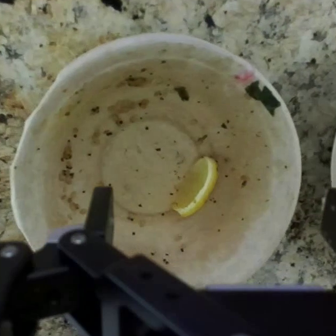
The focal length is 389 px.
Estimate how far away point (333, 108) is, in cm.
34.1
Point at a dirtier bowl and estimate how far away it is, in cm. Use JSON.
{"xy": [140, 158], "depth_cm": 32.3}
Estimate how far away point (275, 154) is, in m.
0.289
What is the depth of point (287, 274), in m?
0.380
